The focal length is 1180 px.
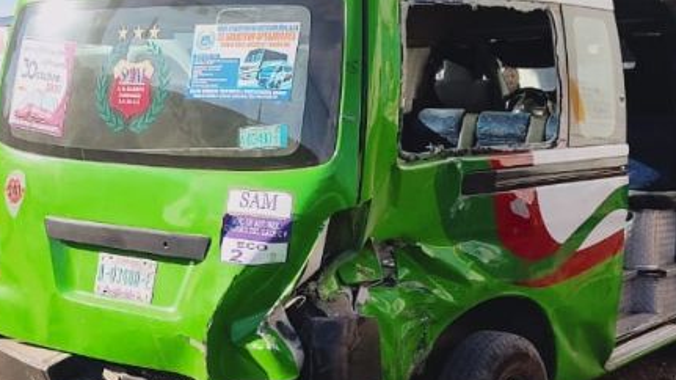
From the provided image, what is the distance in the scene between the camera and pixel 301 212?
3.90m

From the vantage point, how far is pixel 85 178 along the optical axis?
4402 mm

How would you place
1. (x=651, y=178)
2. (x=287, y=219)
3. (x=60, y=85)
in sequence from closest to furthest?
1. (x=287, y=219)
2. (x=60, y=85)
3. (x=651, y=178)

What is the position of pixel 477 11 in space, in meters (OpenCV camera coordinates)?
(0.58, -0.74, 5.04)

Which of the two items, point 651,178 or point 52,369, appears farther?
point 651,178

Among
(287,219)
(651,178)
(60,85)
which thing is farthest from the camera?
(651,178)

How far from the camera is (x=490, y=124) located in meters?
4.93

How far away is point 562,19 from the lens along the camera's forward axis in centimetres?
512

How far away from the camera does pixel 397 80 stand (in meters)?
4.16

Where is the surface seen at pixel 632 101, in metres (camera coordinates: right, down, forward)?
(1.76, -0.53, 7.37)

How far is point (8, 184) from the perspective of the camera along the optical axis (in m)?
4.68

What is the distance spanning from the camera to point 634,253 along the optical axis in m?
6.55

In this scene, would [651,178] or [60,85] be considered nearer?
[60,85]

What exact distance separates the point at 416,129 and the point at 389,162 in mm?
623

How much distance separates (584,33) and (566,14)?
0.15 m

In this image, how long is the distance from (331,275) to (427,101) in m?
1.57

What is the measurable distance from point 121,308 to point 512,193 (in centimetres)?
159

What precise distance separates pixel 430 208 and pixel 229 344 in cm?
89

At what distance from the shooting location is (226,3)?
4.30 m

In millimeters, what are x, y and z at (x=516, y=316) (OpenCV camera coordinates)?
(734, 525, 4988)

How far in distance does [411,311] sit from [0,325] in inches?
68.4

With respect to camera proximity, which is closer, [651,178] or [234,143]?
[234,143]

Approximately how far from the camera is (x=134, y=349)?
4.23 m
